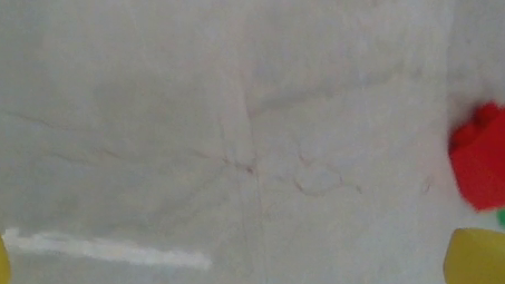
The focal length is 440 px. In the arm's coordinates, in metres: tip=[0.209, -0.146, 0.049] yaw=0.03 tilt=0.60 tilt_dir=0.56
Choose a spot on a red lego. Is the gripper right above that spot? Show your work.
Red lego: at (502, 154)
Going straight down, the gripper lands at: (163, 198)
Gap right in the picture: about 0.131 m
Gap up in the picture: about -0.004 m
Picture right, in the arm's axes = (cos(yaw), sin(yaw)) = (cos(0.03), sin(0.03)) = (1.000, 0.030)
Picture up, in the arm's axes = (-sin(yaw), cos(yaw)) = (-0.030, 1.000)
Move = gap right * picture right + gap up * picture up = 0.131 * (1.000, 0.030) + (-0.004) * (-0.030, 1.000) = (0.131, 0.000) m
Goal = tip + move = (0.209, -0.146) + (0.131, 0.000) = (0.340, -0.146) m
Distance to move = sqrt(0.131^2 + 0.000^2) = 0.131 m
Lined up (within 0.02 m)? 0.131 >= 0.02, so no
